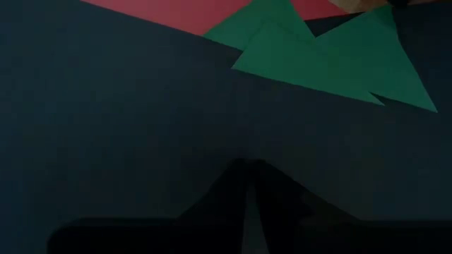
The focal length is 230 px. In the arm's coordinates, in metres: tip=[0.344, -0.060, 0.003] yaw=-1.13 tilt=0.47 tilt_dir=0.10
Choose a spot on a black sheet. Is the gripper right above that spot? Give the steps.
Black sheet: at (106, 141)
Going straight down, the gripper lands at: (246, 168)
Error right in the image ≈ -0.067 m
Error up in the image ≈ 0.014 m
Image right, in the arm's axes = (cos(yaw), sin(yaw)) = (cos(-1.13), sin(-1.13)) = (0.427, -0.904)
Image up, in the arm's axes = (-sin(yaw), cos(yaw)) = (0.904, 0.427)
Move = error right × image right + error up × image up = -0.067 × (0.427, -0.904) + 0.014 × (0.904, 0.427) = (-0.016, 0.067) m
New position = tip + move = (0.344, -0.060) + (-0.016, 0.067) = (0.328, 0.007) m
Distance to move = √((-0.016)² + 0.067²) = 0.069 m
Lined up (within 0.02 m)? 0.069 ≥ 0.02, so no
